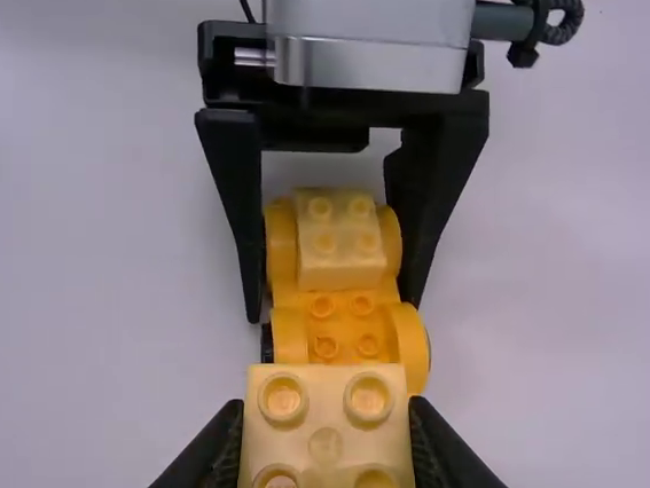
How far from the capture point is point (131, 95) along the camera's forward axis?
9.80 inches

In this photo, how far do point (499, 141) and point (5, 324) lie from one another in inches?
10.59

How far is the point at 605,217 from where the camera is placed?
253 mm

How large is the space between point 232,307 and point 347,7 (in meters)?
0.129

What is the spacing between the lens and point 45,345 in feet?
0.552

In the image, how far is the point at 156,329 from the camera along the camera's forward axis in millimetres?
178

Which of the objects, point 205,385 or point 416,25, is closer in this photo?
point 416,25

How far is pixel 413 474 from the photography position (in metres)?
0.081

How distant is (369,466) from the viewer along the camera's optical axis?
79 mm

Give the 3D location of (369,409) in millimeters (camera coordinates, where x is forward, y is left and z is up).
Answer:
(87, -9, -32)

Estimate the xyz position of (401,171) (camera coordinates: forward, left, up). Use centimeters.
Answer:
(19.5, -3.3, 3.1)

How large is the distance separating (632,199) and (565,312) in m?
0.103

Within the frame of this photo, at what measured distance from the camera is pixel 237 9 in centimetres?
30.9

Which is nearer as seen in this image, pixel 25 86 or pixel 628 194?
pixel 25 86

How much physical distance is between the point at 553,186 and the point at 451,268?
9.5 centimetres

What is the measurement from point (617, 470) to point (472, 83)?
6.39 inches

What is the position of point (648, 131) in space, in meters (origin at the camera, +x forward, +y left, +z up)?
(0.306, -0.221, 0.077)

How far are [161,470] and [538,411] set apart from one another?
0.487ft

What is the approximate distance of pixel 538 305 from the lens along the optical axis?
0.212 metres

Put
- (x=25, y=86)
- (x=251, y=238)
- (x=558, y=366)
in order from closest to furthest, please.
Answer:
(x=251, y=238) < (x=558, y=366) < (x=25, y=86)

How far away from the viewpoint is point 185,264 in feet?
0.644

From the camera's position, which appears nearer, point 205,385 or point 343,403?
point 343,403

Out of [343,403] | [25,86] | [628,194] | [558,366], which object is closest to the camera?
[343,403]
